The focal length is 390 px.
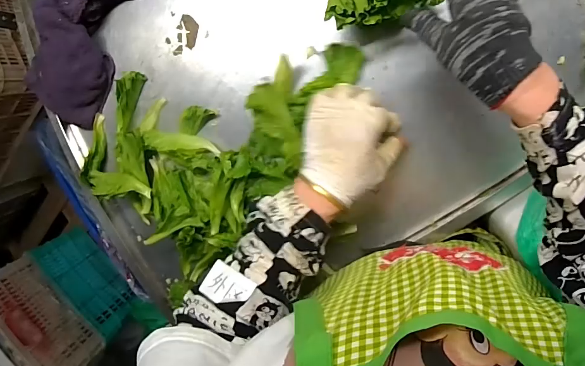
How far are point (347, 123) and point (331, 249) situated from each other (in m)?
0.19

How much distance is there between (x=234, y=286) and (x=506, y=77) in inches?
12.24

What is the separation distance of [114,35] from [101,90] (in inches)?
3.12

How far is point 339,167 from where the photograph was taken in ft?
1.27

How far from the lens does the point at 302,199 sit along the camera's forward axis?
0.39 m

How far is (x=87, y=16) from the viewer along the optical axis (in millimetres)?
446

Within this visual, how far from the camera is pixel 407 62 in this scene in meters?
0.43

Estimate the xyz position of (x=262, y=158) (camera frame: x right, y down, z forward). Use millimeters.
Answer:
(-37, -30, 474)

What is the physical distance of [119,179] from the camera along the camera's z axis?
49.7 centimetres

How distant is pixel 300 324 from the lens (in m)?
0.28

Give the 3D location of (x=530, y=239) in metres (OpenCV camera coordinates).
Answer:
(0.252, 0.071, 0.360)

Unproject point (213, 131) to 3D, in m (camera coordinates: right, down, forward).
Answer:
(-0.104, -0.064, 0.493)

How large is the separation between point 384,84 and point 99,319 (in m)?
1.29

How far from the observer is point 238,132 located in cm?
48.3

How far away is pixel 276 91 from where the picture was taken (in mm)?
438

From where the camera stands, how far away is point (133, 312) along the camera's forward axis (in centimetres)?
133.5

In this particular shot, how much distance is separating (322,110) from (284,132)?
0.07 m

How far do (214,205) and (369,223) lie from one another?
19.3cm
